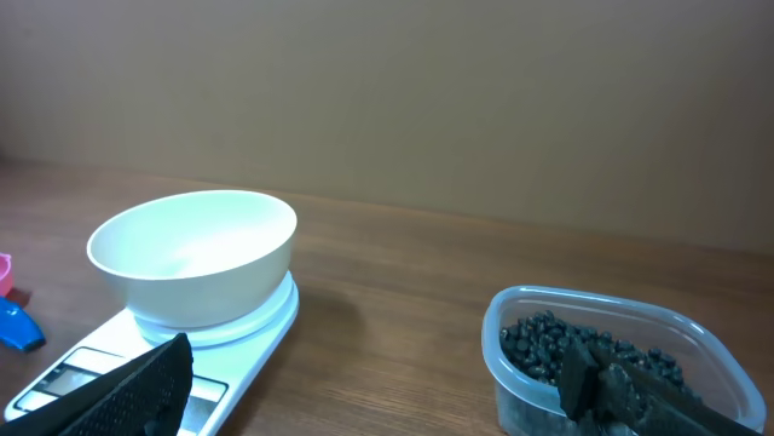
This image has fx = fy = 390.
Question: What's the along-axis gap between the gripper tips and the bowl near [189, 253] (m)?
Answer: 0.278 metres.

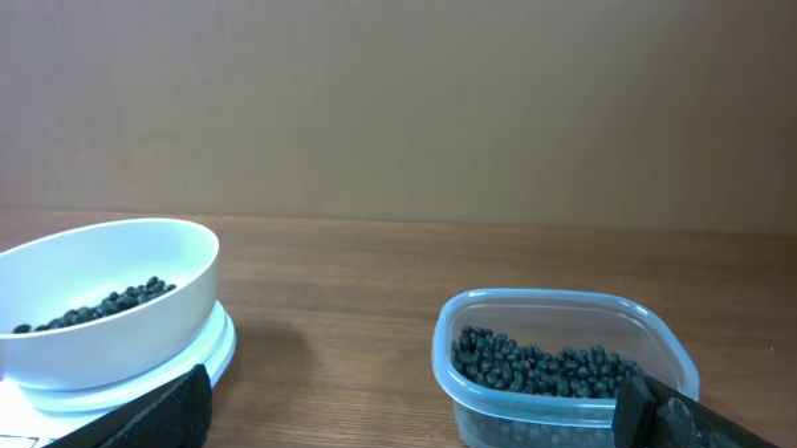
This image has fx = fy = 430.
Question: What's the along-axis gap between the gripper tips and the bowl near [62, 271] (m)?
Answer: 0.237 metres.

